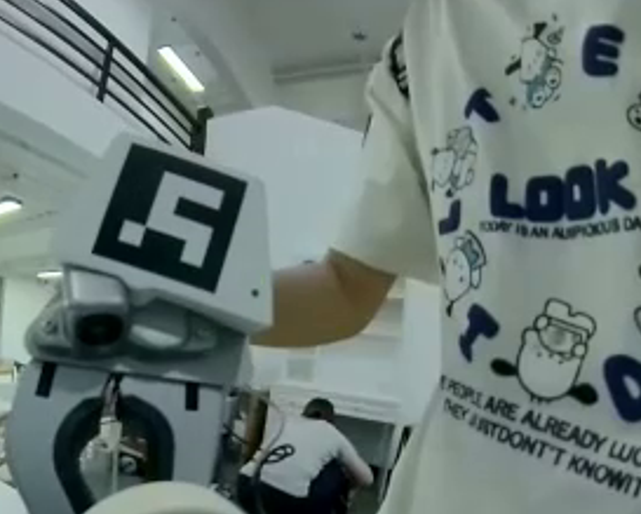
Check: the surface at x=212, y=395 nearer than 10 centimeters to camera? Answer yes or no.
no
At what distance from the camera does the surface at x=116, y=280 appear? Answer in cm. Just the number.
12.0
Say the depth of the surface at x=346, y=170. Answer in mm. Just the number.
3869
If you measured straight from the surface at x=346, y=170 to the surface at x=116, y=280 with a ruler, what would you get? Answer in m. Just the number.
3.863
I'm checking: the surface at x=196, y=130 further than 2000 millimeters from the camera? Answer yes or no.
yes
